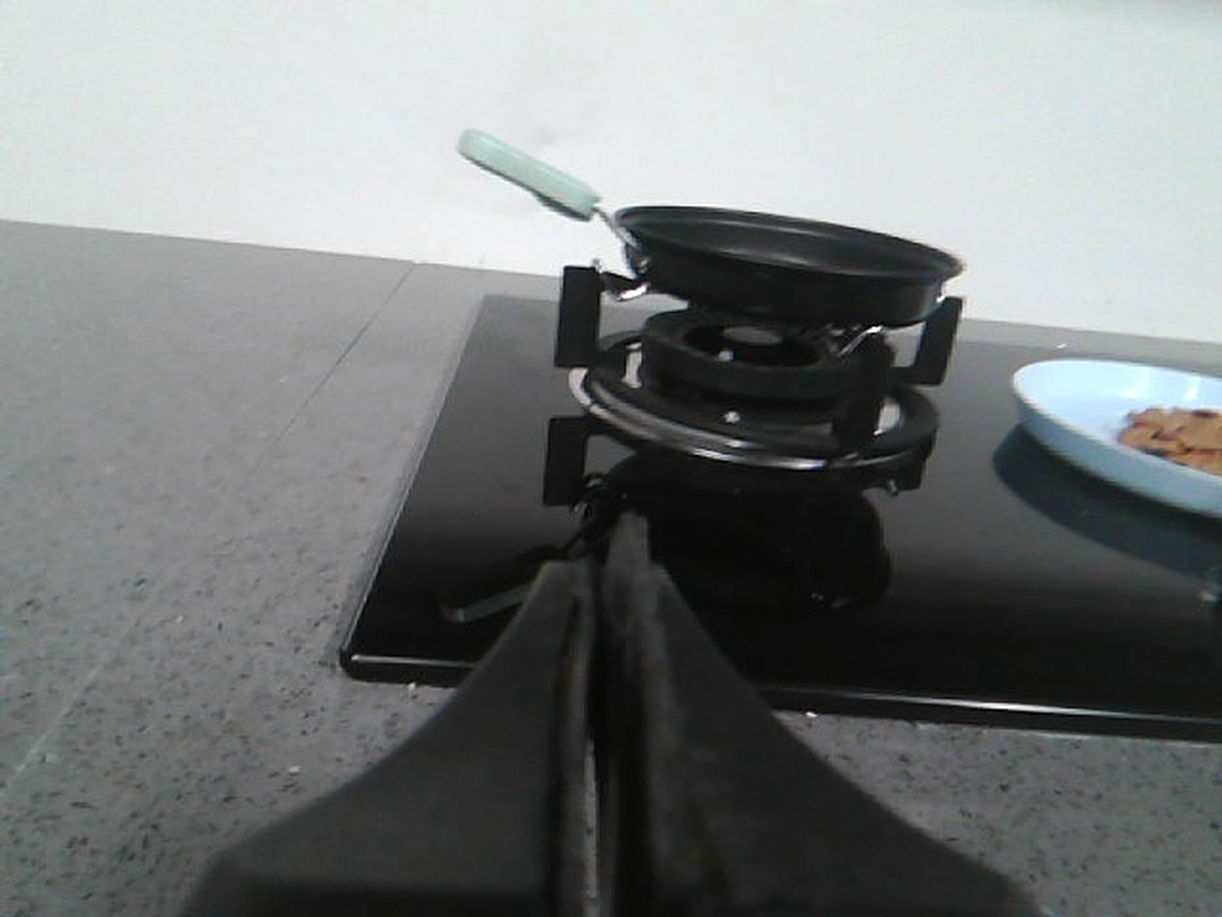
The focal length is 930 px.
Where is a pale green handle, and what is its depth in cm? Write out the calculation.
Pixel: (482, 148)
Edges: (461, 136), (595, 208)
Apparent span = sqrt((595 - 461)^2 + (208 - 136)^2) = 152 px
Physical span ≈ 6.0 cm
Depth = focal length * physical span / apparent span = 930 * 6.0 / 152 = 36.7 cm
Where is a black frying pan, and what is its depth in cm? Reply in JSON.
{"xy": [766, 266], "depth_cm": 37.4}
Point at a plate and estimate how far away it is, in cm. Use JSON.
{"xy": [1075, 402], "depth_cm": 53.3}
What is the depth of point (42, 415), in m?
0.387
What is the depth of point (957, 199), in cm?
71.9
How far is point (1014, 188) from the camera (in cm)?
71.7
